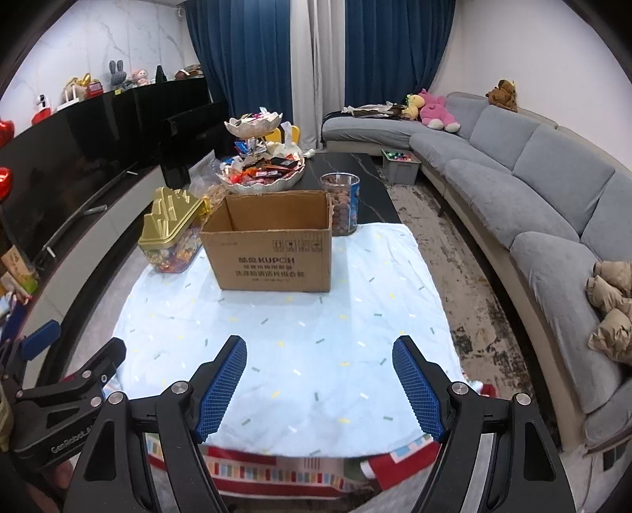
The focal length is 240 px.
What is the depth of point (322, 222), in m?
0.530
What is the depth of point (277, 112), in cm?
224.5
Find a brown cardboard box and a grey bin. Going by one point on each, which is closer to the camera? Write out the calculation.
Brown cardboard box: pixel (266, 241), depth ≈ 39.4 cm
Grey bin: pixel (398, 171), depth ≈ 169.7 cm
Compare the depths: 39.4 < 169.7
Closer: brown cardboard box
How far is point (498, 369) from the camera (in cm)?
68.9
